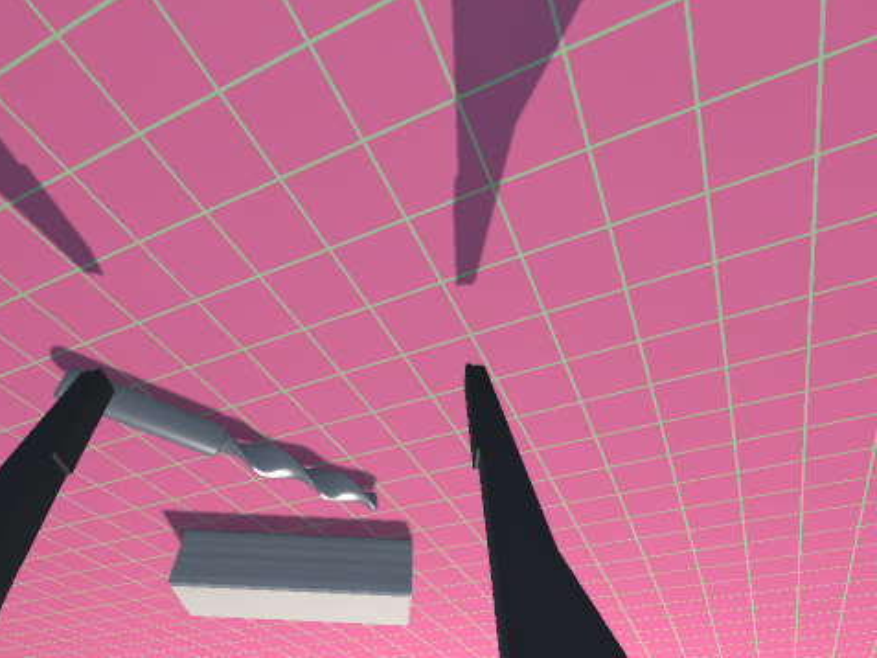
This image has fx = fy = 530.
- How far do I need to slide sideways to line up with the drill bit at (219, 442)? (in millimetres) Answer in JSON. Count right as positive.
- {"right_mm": -34}
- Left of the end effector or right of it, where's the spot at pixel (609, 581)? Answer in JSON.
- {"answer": "right"}
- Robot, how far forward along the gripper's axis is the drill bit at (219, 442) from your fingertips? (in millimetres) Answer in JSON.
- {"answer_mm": 15}
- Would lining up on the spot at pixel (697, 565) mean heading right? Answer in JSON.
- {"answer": true}
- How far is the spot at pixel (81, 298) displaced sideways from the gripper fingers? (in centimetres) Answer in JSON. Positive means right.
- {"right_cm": -6.2}
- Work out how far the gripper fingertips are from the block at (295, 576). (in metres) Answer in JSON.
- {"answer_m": 0.143}
